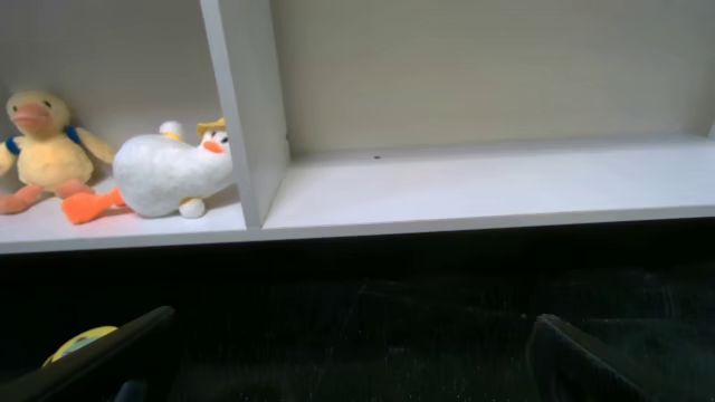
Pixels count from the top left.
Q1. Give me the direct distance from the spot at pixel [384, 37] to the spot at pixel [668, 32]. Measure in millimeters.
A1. 321 millimetres

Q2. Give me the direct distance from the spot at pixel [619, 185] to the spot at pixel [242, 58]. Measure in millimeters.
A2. 359 millimetres

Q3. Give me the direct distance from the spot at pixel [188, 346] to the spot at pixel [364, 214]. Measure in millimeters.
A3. 194 millimetres

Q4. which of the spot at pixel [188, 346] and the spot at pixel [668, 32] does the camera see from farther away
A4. the spot at pixel [668, 32]

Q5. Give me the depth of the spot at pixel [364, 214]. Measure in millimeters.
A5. 323 millimetres

